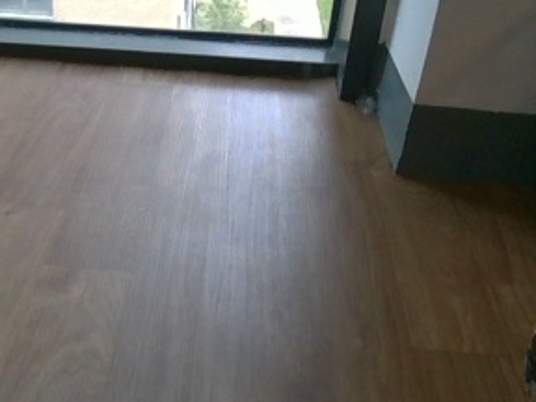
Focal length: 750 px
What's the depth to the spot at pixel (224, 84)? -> Approximately 134.4 cm
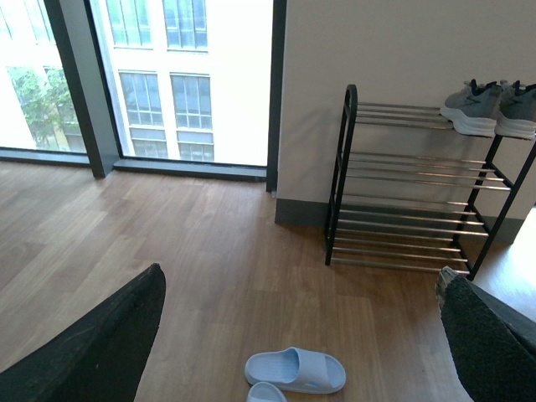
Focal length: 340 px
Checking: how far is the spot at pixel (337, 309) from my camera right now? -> Approximately 88.8 cm
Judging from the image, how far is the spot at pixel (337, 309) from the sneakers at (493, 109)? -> Approximately 60.1 cm
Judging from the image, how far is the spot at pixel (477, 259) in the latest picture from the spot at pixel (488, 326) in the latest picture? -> Approximately 108.3 cm
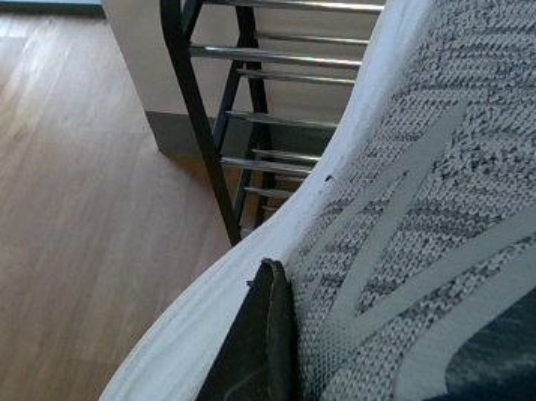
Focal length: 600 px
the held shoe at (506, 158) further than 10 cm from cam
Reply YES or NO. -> NO
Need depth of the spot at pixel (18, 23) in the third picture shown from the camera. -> Approximately 117.6 cm
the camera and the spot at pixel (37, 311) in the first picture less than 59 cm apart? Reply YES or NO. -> NO
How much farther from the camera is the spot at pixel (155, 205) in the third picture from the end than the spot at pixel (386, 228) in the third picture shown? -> 90.6 cm
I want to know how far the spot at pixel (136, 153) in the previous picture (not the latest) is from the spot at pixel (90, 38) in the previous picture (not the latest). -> Approximately 57.5 cm
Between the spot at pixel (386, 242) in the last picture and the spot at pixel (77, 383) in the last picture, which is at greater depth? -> The spot at pixel (77, 383) in the last picture
